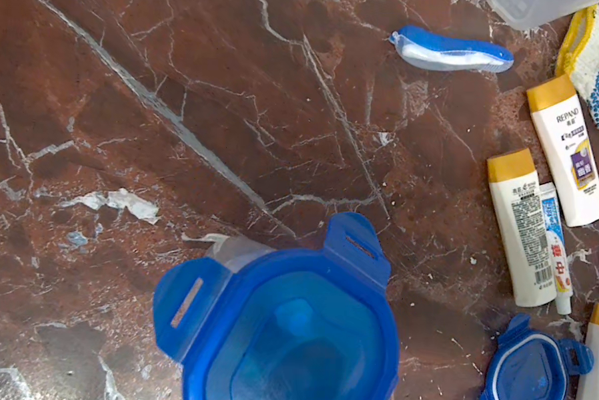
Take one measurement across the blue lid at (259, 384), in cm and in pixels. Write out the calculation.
Physical size ≈ 8.2 cm
Edges: (183, 395), (396, 367)
Size in the image = √((396 − 183)² + (395 − 367)²) = 215 px
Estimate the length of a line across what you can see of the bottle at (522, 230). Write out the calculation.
Physical size ≈ 11.8 cm
Edges: (507, 153), (537, 305)
Size in the image = √((537 − 507)² + (305 − 153)²) = 155 px
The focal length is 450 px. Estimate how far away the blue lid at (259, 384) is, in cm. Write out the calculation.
Depth = focal length × physical size ÷ size in the image = 450 × 8.2 ÷ 215 = 17.2 cm
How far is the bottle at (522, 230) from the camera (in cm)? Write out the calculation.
Depth = focal length × physical size ÷ size in the image = 450 × 11.8 ÷ 155 = 34.3 cm
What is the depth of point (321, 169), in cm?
32.7
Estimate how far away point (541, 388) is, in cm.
39.8
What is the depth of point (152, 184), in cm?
28.8
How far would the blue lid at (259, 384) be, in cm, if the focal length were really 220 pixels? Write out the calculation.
Depth = focal length × physical size ÷ size in the image = 220 × 8.2 ÷ 215 = 8.4 cm
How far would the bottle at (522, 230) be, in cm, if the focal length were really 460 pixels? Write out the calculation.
Depth = focal length × physical size ÷ size in the image = 460 × 11.8 ÷ 155 = 35.0 cm
